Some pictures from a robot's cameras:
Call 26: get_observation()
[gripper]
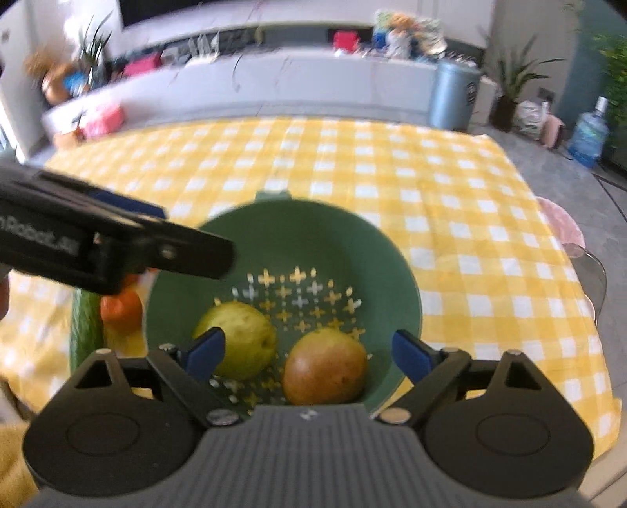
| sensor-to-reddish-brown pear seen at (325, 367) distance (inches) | 7 |
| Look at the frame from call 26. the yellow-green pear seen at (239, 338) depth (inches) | 8 |
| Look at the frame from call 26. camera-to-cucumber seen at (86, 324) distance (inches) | 9 |
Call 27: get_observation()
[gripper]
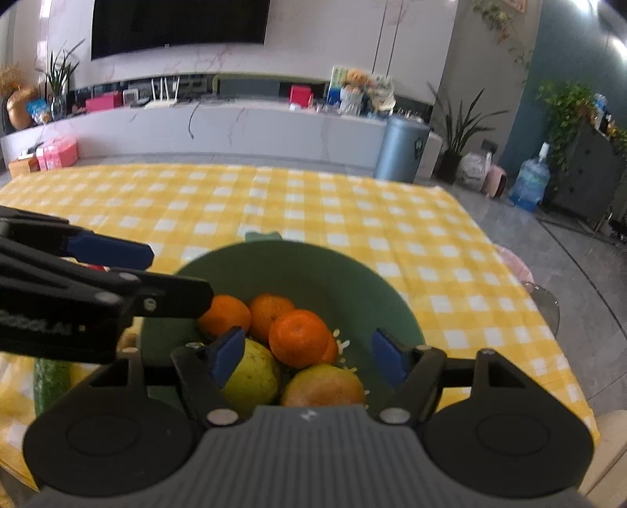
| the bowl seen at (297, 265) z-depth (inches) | 10 |
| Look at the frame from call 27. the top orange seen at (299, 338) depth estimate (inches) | 8 |
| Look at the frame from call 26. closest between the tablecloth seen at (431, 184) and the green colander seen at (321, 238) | green colander |
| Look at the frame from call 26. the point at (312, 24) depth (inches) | 53 |
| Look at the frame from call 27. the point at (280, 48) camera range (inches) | 57 |
